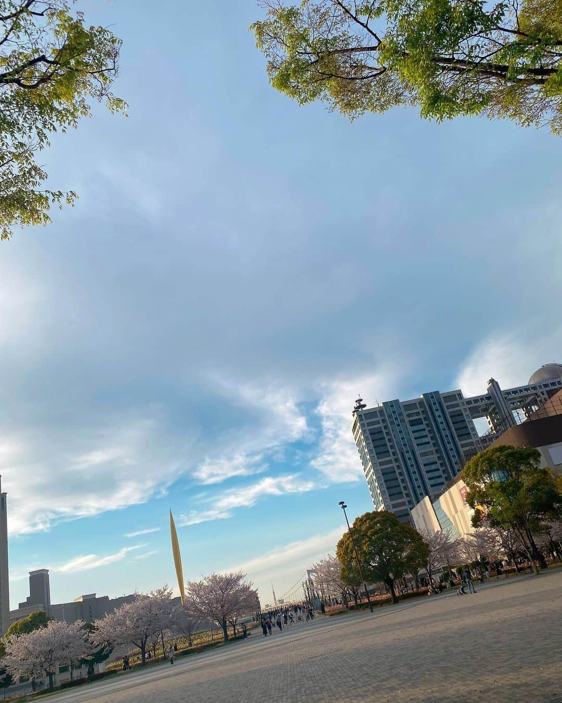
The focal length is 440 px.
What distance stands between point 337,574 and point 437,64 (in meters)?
62.5

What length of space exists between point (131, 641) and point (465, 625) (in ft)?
146

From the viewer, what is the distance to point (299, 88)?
10.7 meters

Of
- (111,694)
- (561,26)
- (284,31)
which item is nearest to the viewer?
(561,26)

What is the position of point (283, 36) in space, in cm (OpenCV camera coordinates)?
(6, -741, 1026)

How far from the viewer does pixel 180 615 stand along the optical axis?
5894cm

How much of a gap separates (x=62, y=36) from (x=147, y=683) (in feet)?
90.7

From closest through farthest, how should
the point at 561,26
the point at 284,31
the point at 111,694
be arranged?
the point at 561,26 < the point at 284,31 < the point at 111,694

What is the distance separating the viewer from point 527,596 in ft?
61.9

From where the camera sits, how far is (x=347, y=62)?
10.3 meters

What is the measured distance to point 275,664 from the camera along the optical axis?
1698 centimetres

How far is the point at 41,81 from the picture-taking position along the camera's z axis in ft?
29.2

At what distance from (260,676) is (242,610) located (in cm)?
4193

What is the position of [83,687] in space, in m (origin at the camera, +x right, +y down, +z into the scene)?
(-16.65, 28.27, 36.78)

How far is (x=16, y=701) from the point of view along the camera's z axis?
1484 inches

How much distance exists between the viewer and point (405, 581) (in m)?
58.4

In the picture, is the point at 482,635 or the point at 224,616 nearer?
the point at 482,635

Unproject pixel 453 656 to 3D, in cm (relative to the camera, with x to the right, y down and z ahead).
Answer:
(392, 692, 991)

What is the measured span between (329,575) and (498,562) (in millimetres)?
23445

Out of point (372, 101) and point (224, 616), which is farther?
point (224, 616)

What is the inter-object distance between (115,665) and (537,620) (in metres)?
55.9

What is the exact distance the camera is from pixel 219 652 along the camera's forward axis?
33469 mm

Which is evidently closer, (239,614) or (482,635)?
(482,635)
